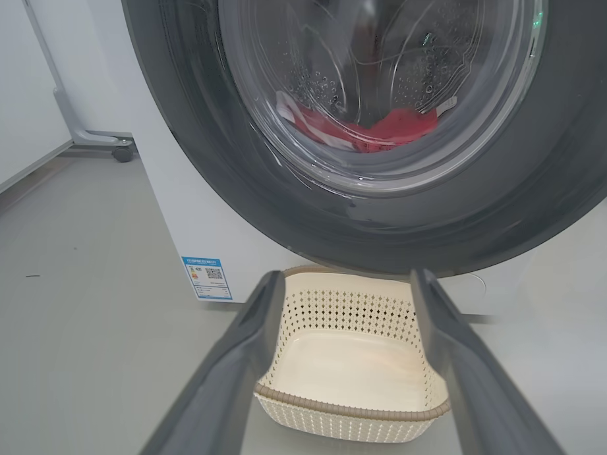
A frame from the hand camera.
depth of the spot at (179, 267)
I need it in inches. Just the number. 28.9
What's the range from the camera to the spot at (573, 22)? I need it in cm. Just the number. 20.7
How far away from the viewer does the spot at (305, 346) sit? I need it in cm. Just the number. 54.9
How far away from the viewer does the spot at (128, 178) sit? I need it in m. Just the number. 1.048
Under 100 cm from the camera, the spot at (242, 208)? yes
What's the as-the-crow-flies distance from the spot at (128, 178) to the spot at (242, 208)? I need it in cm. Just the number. 78.1
